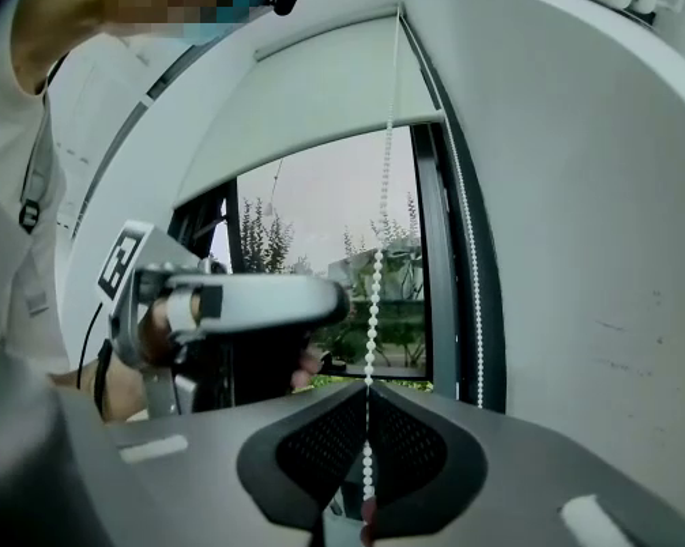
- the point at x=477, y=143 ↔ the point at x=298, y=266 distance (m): 0.534
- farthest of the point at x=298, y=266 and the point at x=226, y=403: point at x=298, y=266
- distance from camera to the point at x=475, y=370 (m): 0.187
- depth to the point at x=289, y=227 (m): 0.635
